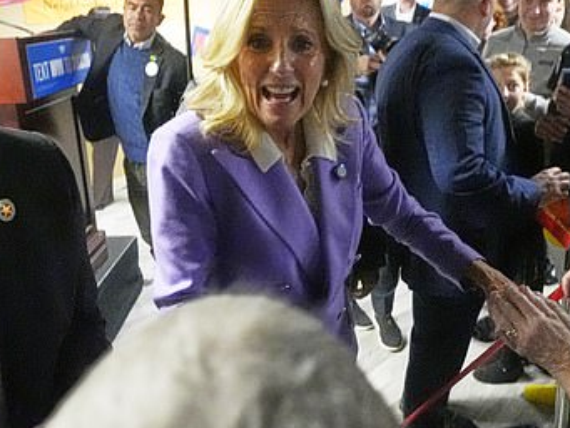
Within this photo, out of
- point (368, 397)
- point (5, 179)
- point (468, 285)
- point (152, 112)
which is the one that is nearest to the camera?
point (368, 397)

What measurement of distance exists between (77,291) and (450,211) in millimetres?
1429

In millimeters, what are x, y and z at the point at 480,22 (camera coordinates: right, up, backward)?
(699, 685, -2319)

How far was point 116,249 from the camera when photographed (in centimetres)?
288

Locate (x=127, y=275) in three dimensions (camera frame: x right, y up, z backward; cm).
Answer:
(-64, -25, -288)

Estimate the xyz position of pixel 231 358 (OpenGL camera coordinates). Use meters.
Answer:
(-0.02, -0.06, -0.27)

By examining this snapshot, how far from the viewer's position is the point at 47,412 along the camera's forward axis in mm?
1083

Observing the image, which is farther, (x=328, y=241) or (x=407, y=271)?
(x=407, y=271)

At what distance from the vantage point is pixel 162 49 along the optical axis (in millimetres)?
4270

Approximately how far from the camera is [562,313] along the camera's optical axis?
1390 millimetres

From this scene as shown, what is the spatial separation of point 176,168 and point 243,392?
1.15 metres

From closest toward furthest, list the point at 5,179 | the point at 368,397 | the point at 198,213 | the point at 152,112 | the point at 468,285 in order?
the point at 368,397 < the point at 5,179 < the point at 198,213 < the point at 468,285 < the point at 152,112

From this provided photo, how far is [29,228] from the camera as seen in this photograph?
104cm

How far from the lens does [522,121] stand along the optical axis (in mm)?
2843

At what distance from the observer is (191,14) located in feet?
24.1

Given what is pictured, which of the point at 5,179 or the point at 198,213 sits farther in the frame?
the point at 198,213

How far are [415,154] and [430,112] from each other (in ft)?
0.69

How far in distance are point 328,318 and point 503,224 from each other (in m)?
1.00

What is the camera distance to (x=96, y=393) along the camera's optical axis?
279 millimetres

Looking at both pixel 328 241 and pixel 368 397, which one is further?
pixel 328 241

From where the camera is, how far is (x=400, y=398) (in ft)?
9.42

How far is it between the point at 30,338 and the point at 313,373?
86 cm

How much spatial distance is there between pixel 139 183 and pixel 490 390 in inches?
93.3
